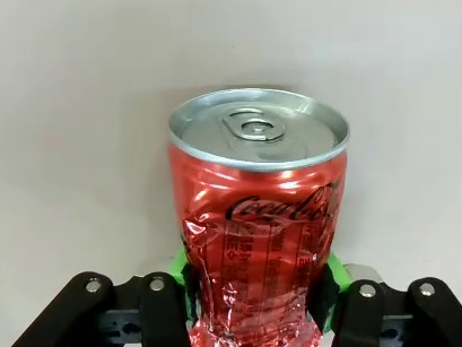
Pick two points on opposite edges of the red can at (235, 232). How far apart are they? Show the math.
Real span ≈ 4.7 cm
Edge pixels: (181, 232), (333, 232)
Span in pixels = 333 - 181 = 152 px
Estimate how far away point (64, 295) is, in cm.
10.0
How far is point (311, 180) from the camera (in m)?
0.108
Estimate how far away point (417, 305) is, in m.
0.095
